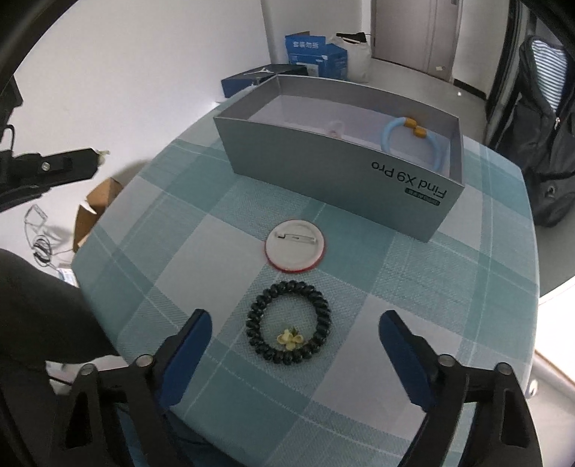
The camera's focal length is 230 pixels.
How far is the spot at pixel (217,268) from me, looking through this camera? Approx. 160 mm
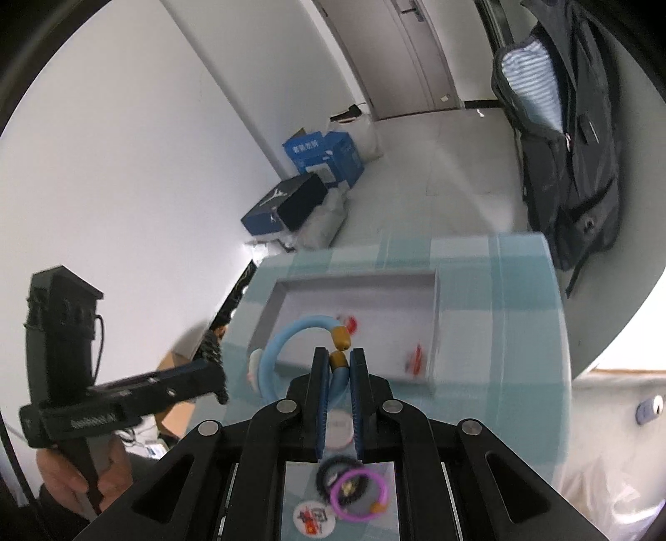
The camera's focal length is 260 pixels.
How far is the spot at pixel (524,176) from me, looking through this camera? Approx. 726 mm
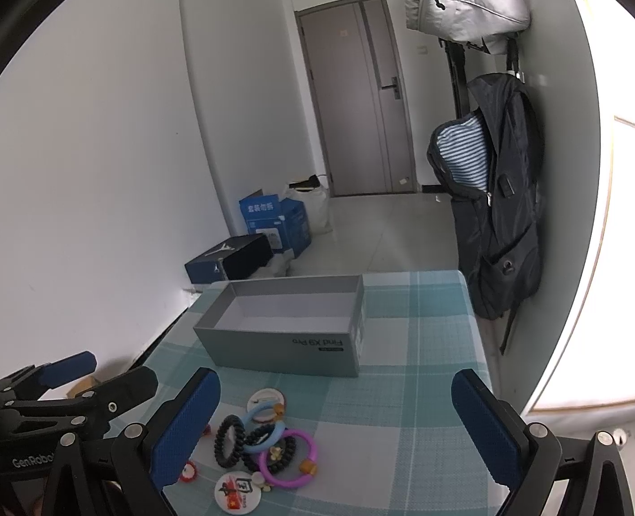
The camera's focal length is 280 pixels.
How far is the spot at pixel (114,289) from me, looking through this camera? Approx. 855 mm
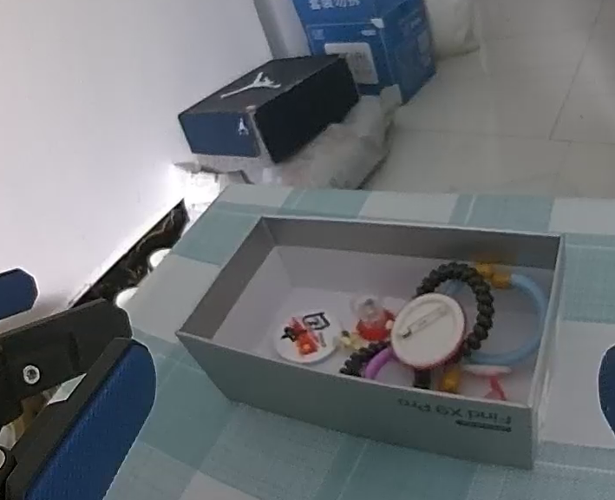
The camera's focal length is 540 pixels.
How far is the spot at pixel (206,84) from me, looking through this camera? Approx. 1254 mm
